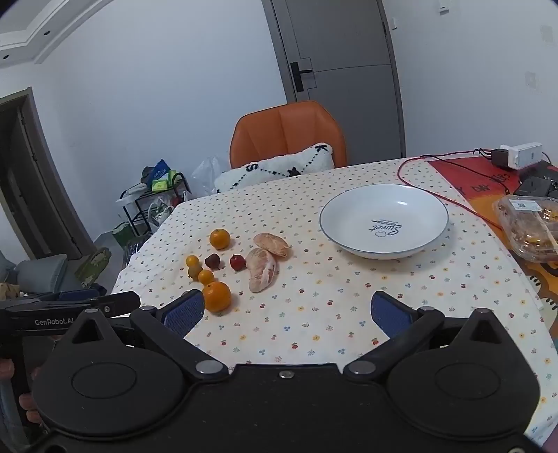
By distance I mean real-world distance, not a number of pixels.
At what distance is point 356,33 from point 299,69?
0.534m

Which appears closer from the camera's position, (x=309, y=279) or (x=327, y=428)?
(x=327, y=428)

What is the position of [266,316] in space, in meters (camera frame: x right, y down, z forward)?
(-0.026, 0.111, 0.319)

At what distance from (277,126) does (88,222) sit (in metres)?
2.556

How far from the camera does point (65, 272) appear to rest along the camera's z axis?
46.42 inches

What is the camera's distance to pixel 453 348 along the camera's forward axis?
0.055 meters

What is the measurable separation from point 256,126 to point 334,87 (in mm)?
1048

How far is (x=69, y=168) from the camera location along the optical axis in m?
2.037

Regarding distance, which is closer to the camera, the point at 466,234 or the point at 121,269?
the point at 466,234

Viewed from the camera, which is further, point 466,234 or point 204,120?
point 204,120

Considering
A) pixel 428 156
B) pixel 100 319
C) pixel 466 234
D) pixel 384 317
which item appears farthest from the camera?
pixel 428 156

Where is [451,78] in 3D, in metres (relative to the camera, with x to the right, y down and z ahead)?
(0.840, -0.774, 0.960)

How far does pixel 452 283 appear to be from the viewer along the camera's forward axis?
283 millimetres

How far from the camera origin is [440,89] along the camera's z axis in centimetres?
110.5

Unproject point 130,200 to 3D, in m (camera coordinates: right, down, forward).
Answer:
(-1.385, -0.260, 2.003)

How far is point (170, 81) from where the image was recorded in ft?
5.543

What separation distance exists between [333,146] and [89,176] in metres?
2.526

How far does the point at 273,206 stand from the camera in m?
0.578

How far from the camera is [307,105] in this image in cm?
102.9

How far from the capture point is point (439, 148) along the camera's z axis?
4.434ft

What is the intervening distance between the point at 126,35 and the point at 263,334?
248.1cm

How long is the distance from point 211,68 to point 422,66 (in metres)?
1.504

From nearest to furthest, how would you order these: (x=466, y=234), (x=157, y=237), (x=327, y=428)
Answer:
(x=327, y=428), (x=466, y=234), (x=157, y=237)
